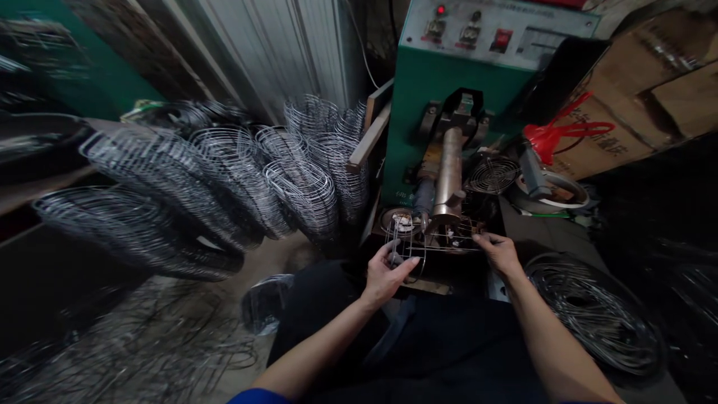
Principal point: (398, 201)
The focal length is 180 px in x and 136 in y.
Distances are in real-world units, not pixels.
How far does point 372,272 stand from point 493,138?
53.3 cm

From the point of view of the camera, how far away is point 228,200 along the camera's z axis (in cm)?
71.2

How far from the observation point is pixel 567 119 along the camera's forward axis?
763 millimetres

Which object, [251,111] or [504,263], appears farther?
[251,111]

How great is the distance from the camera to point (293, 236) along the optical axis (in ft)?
3.40

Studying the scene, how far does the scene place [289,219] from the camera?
0.91 metres

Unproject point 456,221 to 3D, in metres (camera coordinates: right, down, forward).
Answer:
(0.080, 0.036, 0.241)

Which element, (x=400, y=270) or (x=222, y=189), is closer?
(x=400, y=270)

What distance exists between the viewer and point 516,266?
0.34 m

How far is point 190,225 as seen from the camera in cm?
65.7

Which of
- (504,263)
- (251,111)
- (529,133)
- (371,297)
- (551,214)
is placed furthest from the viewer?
(251,111)

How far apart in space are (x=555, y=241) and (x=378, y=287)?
2.962ft

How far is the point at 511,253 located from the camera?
34.5 centimetres

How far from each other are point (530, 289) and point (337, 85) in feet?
4.50

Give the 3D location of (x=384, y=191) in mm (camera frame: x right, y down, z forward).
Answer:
(-69, -67, 865)

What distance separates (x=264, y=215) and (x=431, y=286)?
0.86 metres

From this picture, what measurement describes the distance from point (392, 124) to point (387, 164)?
190 millimetres

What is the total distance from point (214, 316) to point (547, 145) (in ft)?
4.91

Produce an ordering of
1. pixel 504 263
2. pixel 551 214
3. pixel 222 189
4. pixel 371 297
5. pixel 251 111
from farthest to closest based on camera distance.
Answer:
pixel 251 111 → pixel 551 214 → pixel 222 189 → pixel 504 263 → pixel 371 297

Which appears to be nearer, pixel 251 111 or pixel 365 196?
pixel 365 196

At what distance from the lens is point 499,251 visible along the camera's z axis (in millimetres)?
345

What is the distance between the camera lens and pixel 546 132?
1.643ft

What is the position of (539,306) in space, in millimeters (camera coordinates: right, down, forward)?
(244, 239, 304)
